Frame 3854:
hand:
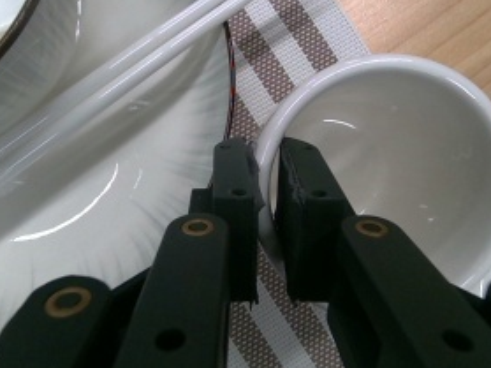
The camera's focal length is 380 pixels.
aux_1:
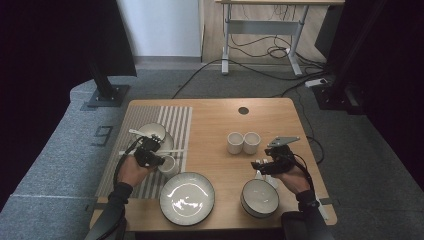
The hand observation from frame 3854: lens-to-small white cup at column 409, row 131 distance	5 inches
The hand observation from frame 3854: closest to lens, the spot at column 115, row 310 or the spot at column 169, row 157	The spot at column 115, row 310
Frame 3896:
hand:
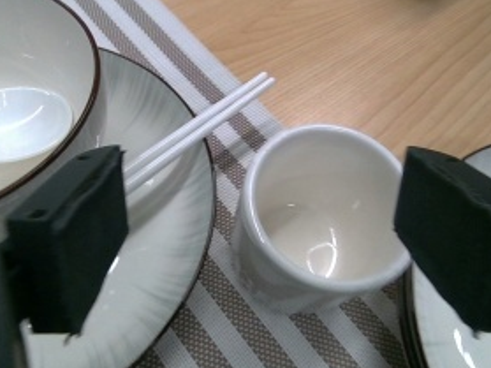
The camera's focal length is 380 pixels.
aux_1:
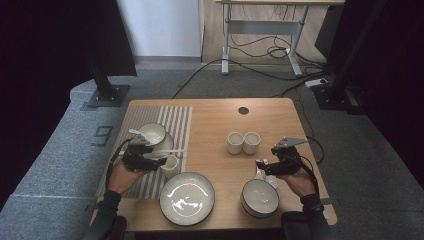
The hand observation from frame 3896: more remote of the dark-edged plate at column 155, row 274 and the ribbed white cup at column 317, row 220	The ribbed white cup
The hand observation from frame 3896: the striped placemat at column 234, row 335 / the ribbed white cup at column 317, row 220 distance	3 inches
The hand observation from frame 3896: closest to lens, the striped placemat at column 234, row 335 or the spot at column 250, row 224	The spot at column 250, row 224
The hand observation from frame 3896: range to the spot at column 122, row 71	8 inches
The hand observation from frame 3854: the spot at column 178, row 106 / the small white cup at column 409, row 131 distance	3 inches
